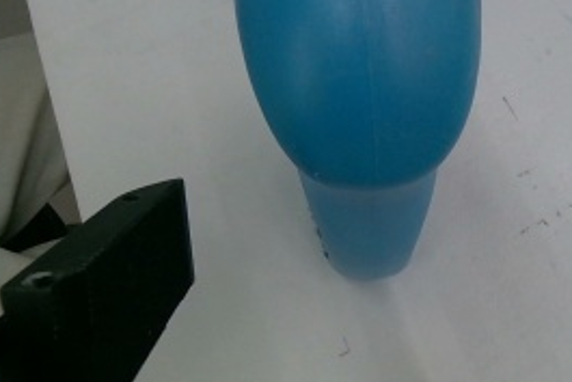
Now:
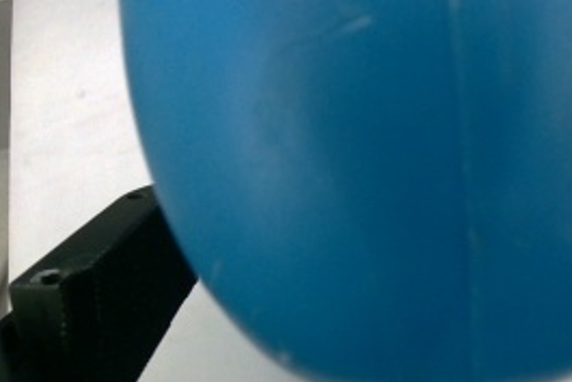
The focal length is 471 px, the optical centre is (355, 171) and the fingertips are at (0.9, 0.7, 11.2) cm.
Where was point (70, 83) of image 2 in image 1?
out of view
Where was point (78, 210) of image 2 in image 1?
[111, 102]
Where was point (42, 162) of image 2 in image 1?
[70, 61]
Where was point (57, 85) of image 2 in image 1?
out of view
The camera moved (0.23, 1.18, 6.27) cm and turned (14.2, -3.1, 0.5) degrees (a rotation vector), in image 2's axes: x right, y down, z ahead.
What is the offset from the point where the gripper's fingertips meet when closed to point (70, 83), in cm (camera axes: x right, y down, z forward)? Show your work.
Match in image 1: out of view, so can't triangulate
Depth ≈ 27.5 cm
Right of the camera ≈ -16.8 cm
Down from the camera ≈ -5.2 cm
Offset = (right, down, depth) - fingertips = (-16.8, -5.2, 27.5) - (0.9, 0.7, 11.2) = (-17.7, -5.9, 16.3) cm
Between the fingers? no
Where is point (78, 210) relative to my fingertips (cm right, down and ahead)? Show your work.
Match in image 1: (111, 102)
Lens distortion: small
Corrected for the turn = (111, 102) rotated by (-14.2, 3.1, -0.5) degrees = (144, 222)
Shift in x = 144 - 78 = 66 px
Pixels from centre = 144 - 355 = -211 px
Depth = (focal length · move right - pixels from centre · move ahead) / shift = (471 · 0.23 - (-211) · 6.27) / 66 = (108.33 - (-1322.97)) / 66 = 1431.3 / 66 = 21.7 cm
Right of the camera = (x - centre x) · depth / focal length = (78 - 355) · 21.7 / 471 = -12.8 cm
Down from the camera = (y - centre y) · depth / focal length = (210 - 171) · 21.7 / 471 = 1.8 cm
Offset = (right, down, depth) - fingertips = (-12.8, 1.8, 21.7) - (0.9, 0.7, 11.2) = (-13.7, 1.1, 10.5) cm
Between the fingers? no
